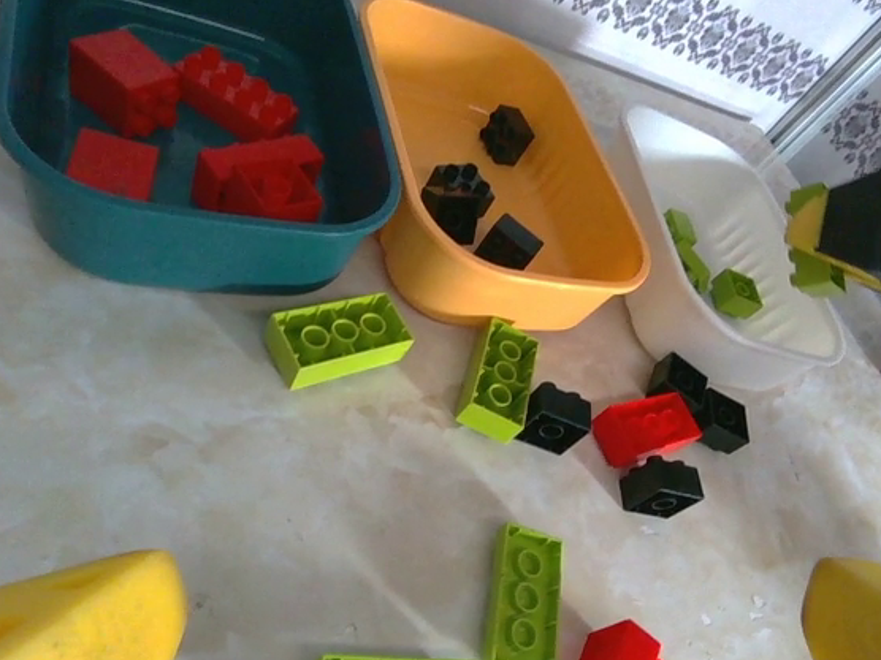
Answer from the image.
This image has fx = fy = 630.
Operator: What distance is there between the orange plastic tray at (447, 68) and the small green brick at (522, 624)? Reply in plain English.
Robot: My estimate is 0.389 m.
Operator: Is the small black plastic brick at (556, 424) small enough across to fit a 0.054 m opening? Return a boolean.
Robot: True
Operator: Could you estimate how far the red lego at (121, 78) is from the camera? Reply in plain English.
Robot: 0.303 m or so.
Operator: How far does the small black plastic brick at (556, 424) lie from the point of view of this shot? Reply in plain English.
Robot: That's 0.329 m.
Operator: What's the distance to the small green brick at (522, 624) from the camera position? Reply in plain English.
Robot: I'd estimate 0.275 m.
